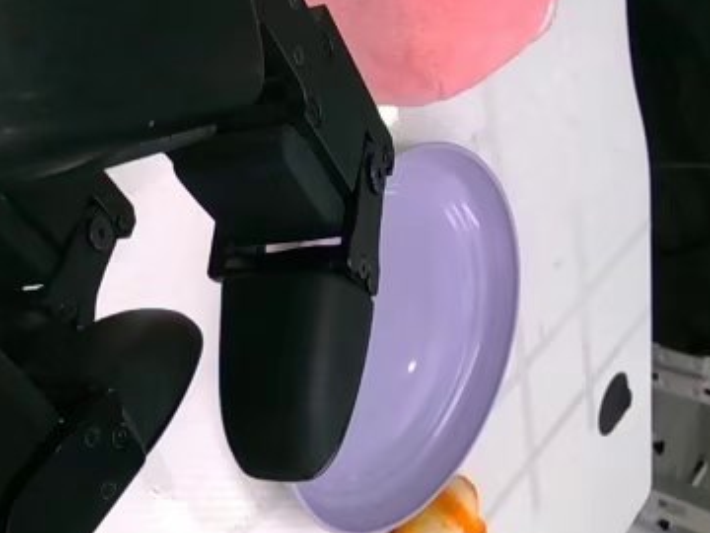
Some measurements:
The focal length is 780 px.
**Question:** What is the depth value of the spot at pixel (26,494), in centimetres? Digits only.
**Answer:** 9.1

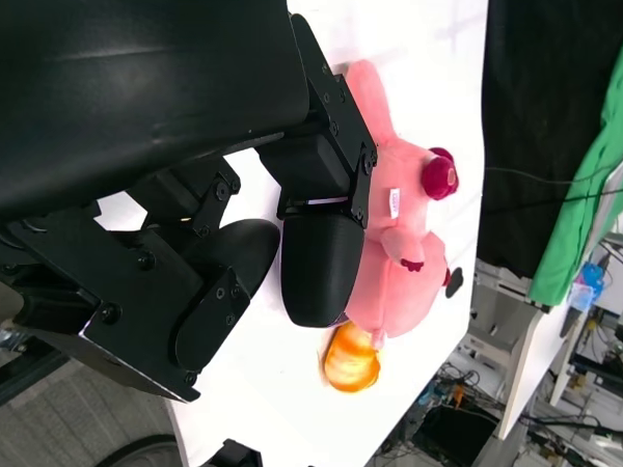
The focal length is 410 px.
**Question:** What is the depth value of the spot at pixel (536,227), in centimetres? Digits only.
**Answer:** 93.3

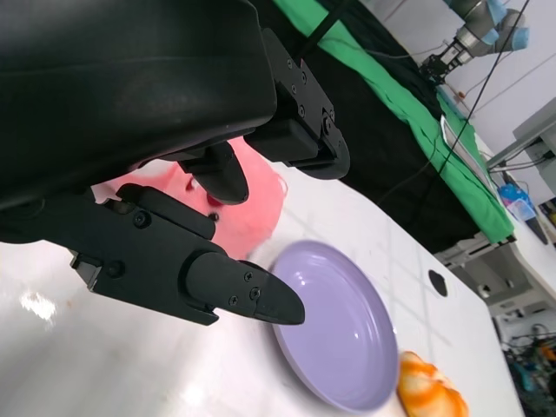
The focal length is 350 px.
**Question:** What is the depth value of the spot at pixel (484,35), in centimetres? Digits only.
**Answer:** 108.8

